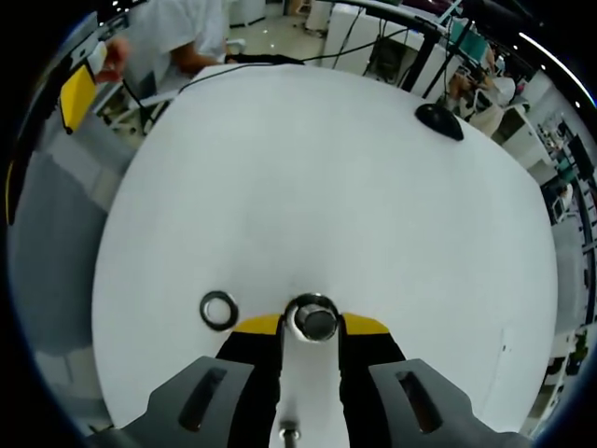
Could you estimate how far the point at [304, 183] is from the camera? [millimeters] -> 189
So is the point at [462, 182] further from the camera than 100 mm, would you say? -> yes
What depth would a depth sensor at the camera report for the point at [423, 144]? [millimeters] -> 233
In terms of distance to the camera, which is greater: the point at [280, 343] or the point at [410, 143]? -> point at [410, 143]
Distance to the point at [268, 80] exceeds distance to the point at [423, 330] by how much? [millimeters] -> 100
